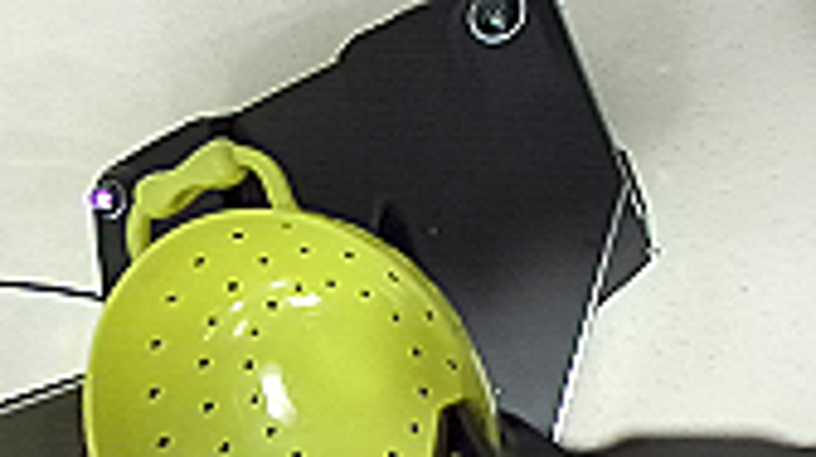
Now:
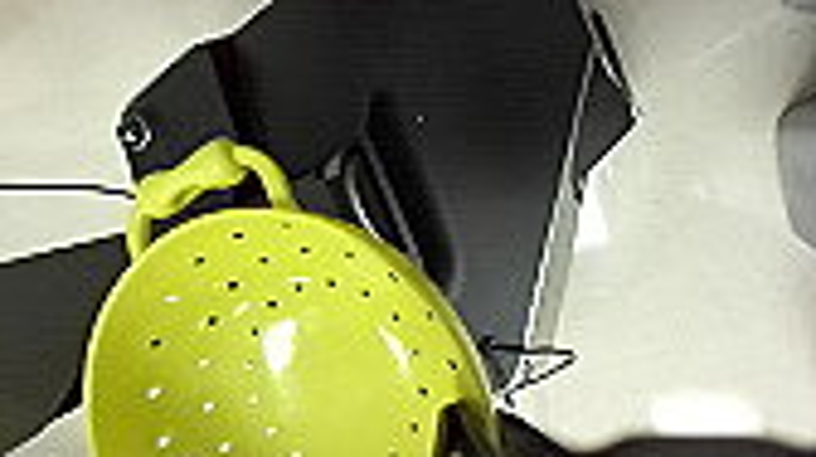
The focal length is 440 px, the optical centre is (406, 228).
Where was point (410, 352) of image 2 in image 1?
moved
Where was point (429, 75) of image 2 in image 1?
[448, 184]
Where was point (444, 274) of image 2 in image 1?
hidden
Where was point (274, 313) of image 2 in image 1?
moved
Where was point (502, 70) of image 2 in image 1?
[526, 190]
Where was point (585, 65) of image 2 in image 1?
[615, 197]
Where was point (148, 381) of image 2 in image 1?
moved
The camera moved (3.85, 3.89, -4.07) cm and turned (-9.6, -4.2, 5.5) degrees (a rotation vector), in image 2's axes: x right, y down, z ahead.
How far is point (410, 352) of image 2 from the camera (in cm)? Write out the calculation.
Same point in image 1: it moved, so can't triangulate
Depth by eye ≈ 14.5 cm
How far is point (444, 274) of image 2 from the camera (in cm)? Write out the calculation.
Same point in image 1: hidden, so can't triangulate
Depth by eye ≈ 44.8 cm
